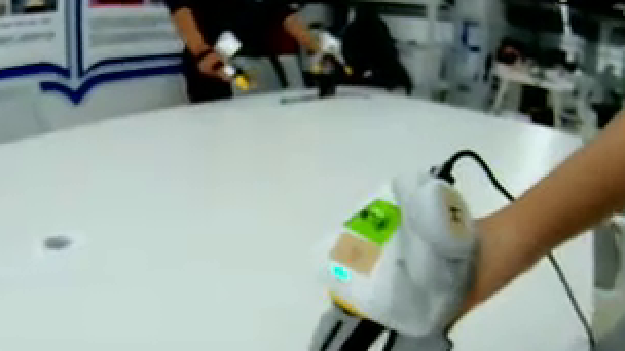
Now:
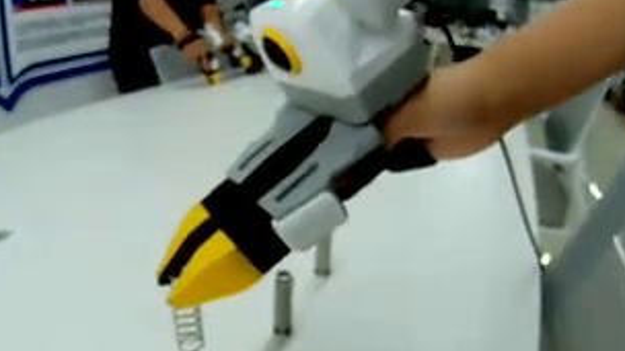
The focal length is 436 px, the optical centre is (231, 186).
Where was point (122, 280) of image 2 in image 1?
[182, 309]
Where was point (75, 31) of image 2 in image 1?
[149, 32]
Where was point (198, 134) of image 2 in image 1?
[268, 158]
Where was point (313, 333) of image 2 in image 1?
out of view
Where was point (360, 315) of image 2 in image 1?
out of view
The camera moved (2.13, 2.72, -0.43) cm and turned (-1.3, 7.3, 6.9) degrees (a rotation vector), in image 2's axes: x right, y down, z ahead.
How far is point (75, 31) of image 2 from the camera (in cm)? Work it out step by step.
Same point in image 1: (149, 32)
Lens distortion: too large to triangulate
Depth by eye ≈ 240.6 cm
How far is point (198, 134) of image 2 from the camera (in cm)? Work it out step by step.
Same point in image 1: (268, 158)
Lens distortion: small
Corrected for the turn = (268, 158) rotated by (1.3, -7.3, -6.9) degrees = (208, 147)
Disparity in y = 147 - 134 = 13 px
Pixels from centre = 147 - 186 = -39 px
Depth = (focal length * move down - pixels from centre * move ahead) / disparity = (436 * 2.72 - (-39) * (-0.43)) / 13 = (1185.92 - 16.77) / 13 = 1169.15 / 13 = 89.9 cm
